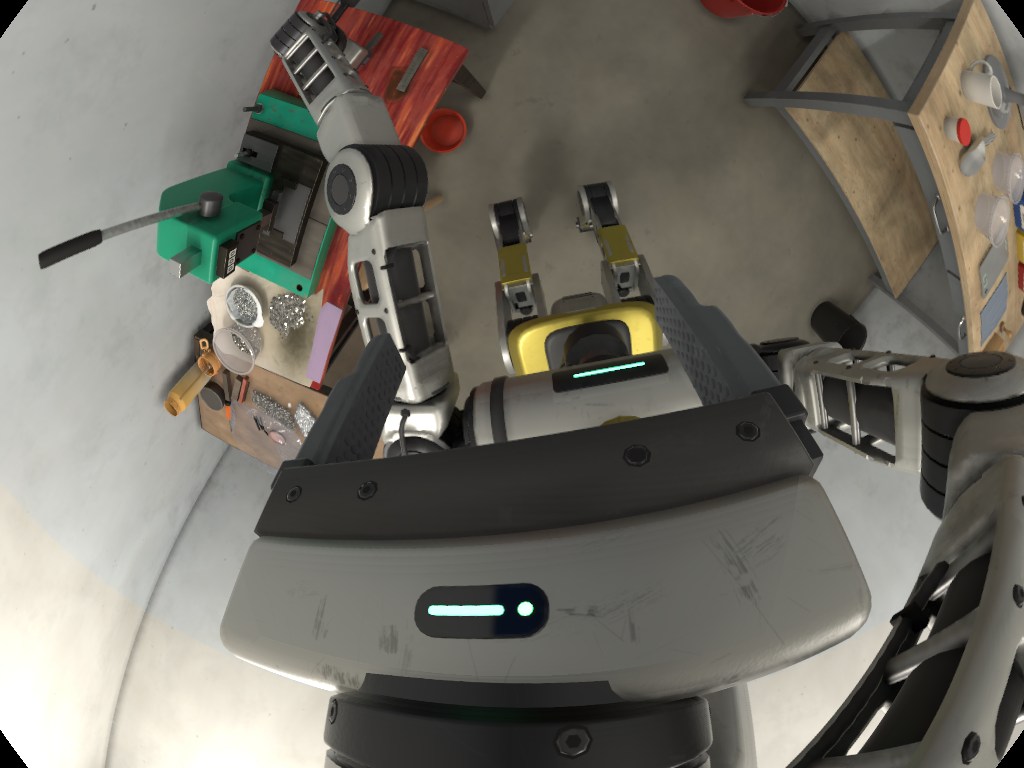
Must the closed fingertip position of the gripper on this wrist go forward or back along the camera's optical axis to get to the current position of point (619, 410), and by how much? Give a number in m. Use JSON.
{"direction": "forward", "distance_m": 0.194}

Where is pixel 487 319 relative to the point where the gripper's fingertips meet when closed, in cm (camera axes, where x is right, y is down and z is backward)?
(-11.2, -26.1, -147.9)

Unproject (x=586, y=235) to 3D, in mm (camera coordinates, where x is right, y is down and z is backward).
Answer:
(296, -589, -1378)

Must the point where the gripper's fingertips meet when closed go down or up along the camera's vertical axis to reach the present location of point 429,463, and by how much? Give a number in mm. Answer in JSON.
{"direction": "down", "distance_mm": 40}

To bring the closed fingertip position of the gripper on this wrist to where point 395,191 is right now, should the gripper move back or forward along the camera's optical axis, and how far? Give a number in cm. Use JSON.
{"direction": "forward", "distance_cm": 13.9}

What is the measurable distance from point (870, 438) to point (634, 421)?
0.30m

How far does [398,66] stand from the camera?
1.577 feet

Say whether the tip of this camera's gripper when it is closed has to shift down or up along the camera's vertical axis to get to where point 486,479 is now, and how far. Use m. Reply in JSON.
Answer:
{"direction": "down", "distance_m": 0.041}

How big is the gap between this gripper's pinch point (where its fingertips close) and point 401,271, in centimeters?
22.7

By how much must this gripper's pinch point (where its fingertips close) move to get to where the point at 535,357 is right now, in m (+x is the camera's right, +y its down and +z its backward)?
(0.040, -0.024, -0.539)

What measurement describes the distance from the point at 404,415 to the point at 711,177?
1486mm

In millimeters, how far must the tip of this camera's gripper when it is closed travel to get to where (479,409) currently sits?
234

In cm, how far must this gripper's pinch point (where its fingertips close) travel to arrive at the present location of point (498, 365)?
163.7

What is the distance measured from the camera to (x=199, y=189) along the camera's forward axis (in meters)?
0.41

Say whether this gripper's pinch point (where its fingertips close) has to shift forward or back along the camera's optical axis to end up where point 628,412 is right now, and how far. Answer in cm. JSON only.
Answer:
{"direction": "forward", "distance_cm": 19.2}

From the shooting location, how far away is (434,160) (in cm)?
119.8

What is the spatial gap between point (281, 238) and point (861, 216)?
1.99 meters

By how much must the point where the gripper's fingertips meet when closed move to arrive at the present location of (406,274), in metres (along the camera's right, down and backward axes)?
(-0.105, -0.080, -0.187)

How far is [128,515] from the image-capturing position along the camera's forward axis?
715mm

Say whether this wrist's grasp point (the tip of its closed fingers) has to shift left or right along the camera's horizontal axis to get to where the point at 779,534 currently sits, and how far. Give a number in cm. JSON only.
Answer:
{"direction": "right", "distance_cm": 3.3}
